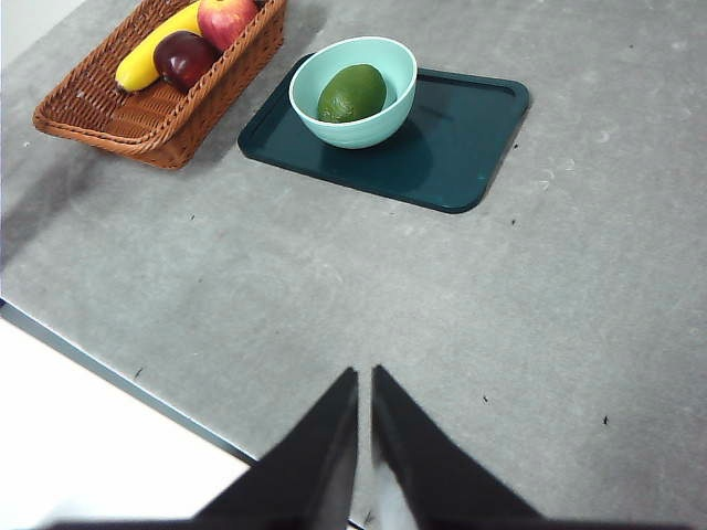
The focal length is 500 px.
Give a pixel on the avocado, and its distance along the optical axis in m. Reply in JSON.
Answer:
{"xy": [350, 93], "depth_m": 0.445}

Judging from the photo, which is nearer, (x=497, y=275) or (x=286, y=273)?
(x=497, y=275)

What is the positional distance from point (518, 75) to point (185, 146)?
1.136 feet

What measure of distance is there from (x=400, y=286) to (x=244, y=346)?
0.134 metres

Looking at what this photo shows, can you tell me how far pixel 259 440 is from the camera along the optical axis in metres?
0.355

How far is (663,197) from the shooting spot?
1.292ft

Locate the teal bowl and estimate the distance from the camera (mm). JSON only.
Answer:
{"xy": [354, 125], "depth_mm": 423}

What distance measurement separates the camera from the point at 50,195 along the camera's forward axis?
0.550 meters

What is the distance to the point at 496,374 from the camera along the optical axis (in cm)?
34.6

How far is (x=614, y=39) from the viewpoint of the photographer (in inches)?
19.67

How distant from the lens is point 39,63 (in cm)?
71.5

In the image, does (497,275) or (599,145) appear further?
(599,145)

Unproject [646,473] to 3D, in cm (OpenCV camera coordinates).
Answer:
(16.9, 12.5, 29.6)

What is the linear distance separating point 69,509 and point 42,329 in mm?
169

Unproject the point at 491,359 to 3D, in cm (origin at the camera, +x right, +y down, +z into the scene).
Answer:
(9.1, 6.8, 35.2)

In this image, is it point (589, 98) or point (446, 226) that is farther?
point (589, 98)

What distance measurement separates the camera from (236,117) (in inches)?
21.95

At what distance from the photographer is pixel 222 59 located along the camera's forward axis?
0.508m

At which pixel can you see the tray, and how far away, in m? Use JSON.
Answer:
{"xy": [452, 142], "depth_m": 0.466}

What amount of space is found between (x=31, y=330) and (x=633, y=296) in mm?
503
